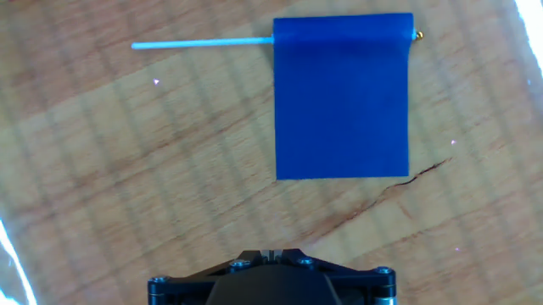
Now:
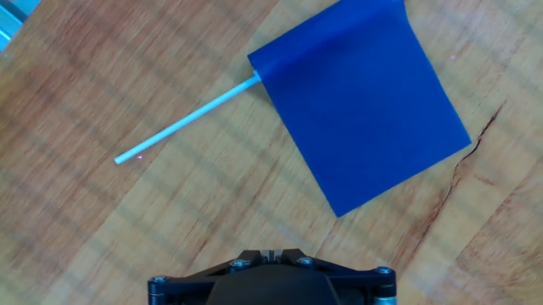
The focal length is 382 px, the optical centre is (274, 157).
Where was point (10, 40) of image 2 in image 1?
out of view
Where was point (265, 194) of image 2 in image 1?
[232, 136]
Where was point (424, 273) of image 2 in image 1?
hidden
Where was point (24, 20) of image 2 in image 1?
out of view
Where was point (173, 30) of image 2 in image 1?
out of view
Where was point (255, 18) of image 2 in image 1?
out of view
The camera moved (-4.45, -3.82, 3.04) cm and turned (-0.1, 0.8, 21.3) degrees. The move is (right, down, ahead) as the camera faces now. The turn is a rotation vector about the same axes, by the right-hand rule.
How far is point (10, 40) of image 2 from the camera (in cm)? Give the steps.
In image 1: out of view, so can't triangulate
Estimated depth ≈ 34.2 cm
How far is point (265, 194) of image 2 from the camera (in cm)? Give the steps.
In image 1: (232, 136)
Lens distortion: small
Without the rotation = (232, 136) rotated by (0.1, -0.8, -21.3) degrees = (222, 153)
Parallax in x = 222 - 265 = -43 px
Pixels from centre = 222 - 274 = -52 px
Depth = (focal length · move right - pixels from centre · move ahead) / parallax = (382 · (-4.45) - (-52) · 3.04) / (-43) = (-1699.9 - (-158.08)) / (-43) = -1541.82 / (-43) = 35.9 cm
